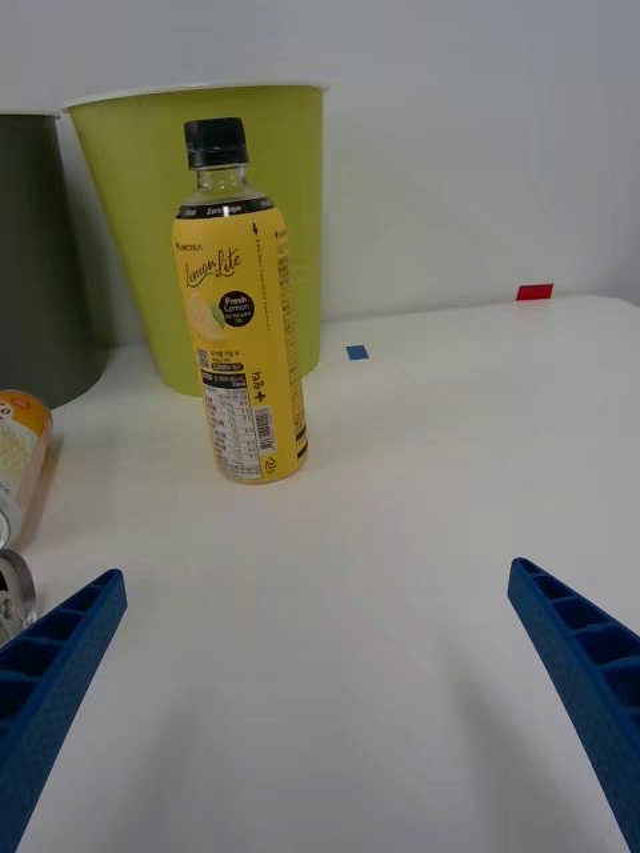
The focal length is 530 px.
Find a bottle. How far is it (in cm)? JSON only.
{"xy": [232, 256], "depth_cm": 26.5}
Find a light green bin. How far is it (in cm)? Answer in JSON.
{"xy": [136, 157], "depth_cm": 35.4}
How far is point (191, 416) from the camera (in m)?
0.43
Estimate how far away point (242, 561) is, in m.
0.28
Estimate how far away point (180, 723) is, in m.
0.20
